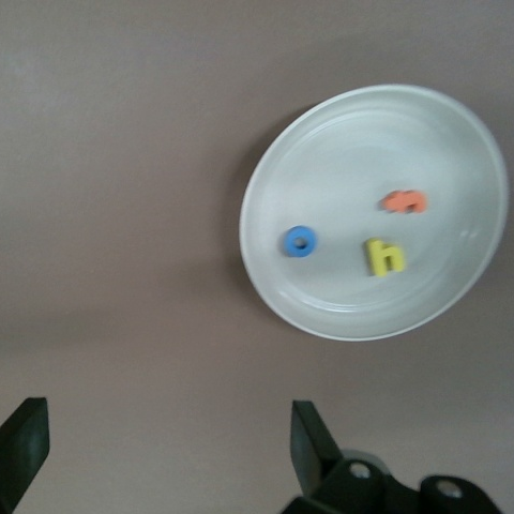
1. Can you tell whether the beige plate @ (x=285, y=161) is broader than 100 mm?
Yes.
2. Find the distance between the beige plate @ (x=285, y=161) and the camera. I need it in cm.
Roughly 31.3 cm.
